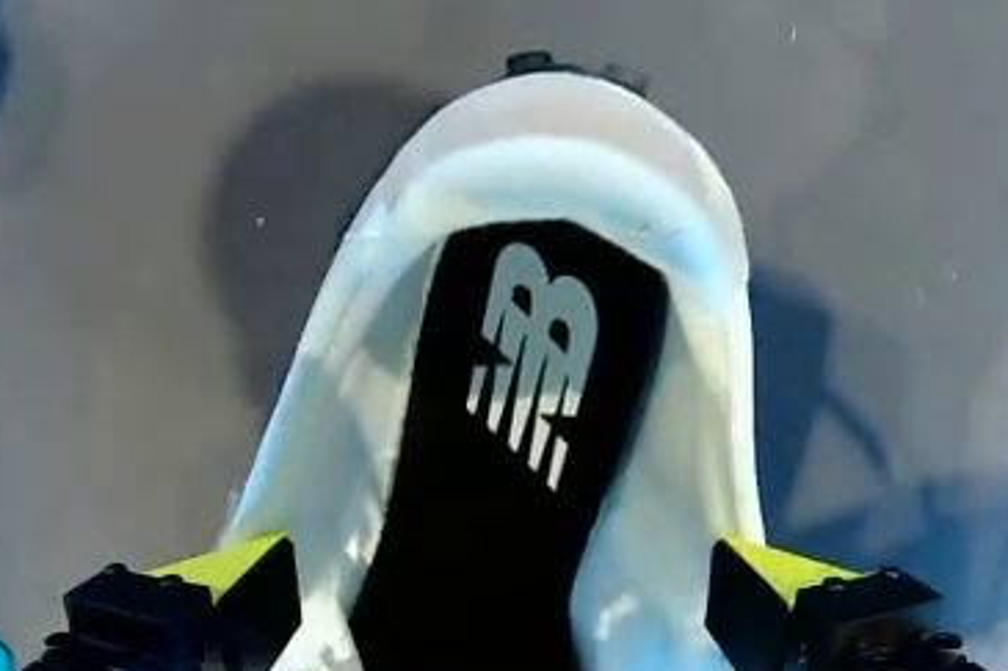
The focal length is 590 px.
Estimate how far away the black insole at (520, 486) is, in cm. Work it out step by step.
Physical size ~ 5.3 cm
Endpoints: (397, 461), (600, 503)
Size in pixels = sqrt((600 - 397)**2 + (503 - 461)**2) = 207 px
Distance from the camera = focal length * physical size / size in pixels = 590 * 5.3 / 207 = 15.1 cm
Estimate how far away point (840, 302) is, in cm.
18.9
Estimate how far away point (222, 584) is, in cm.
7.6
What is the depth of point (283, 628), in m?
0.093
